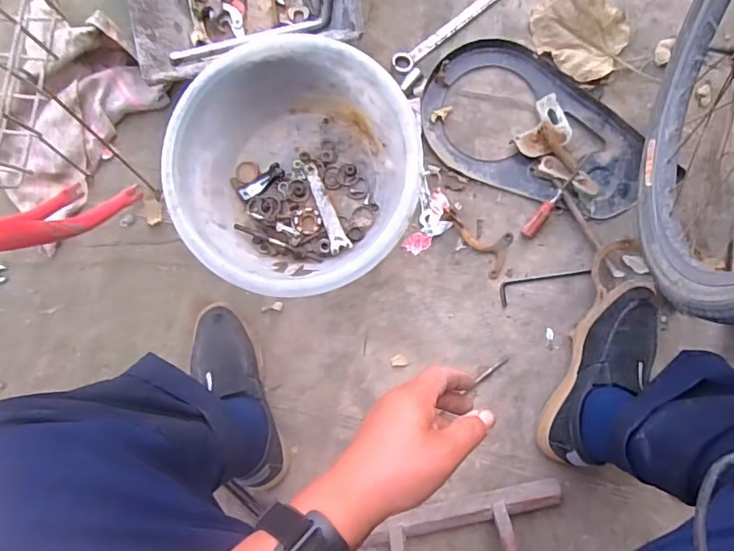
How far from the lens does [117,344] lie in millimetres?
781

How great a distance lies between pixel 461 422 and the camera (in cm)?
37.5

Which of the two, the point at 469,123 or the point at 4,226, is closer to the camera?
the point at 4,226

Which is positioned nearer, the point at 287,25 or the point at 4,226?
the point at 4,226

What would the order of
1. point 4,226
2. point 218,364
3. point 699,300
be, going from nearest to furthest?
point 699,300 → point 4,226 → point 218,364

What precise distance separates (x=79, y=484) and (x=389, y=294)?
490mm

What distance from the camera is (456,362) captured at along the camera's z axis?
74.5cm

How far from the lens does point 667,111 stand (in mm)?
638

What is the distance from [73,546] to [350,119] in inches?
24.52

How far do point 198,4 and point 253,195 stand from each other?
28.9 cm

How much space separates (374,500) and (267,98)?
0.61m

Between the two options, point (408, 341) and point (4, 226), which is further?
point (408, 341)

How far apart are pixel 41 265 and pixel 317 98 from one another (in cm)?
48.3

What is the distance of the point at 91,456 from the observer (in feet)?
1.13

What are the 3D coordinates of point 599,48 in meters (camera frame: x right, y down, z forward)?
(0.340, -0.329, 0.748)

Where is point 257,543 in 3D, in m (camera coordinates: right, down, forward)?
(-0.067, 0.164, 0.312)

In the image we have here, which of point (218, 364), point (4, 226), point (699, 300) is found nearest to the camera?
point (699, 300)

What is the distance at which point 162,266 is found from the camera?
30.62 inches

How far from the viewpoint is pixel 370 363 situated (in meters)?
0.76

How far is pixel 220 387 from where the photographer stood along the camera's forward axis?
2.350 ft

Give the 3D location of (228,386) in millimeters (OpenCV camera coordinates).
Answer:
(-190, 154, 713)

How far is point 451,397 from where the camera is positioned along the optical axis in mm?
439

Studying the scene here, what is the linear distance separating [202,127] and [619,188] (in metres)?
0.59
